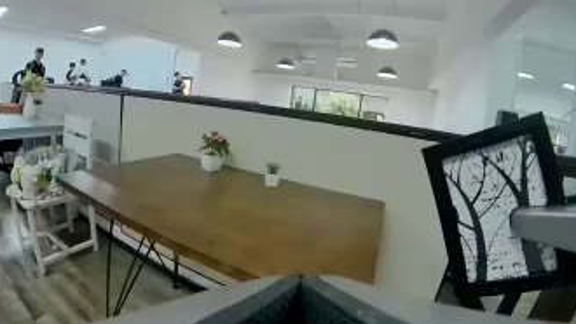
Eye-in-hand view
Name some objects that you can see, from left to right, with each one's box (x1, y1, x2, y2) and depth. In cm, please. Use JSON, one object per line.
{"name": "white chair", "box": [7, 113, 98, 275], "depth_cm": 133.1}
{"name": "potted flower", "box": [199, 131, 230, 172], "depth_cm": 102.8}
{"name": "black framed tree picture", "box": [422, 113, 564, 310], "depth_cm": 20.6}

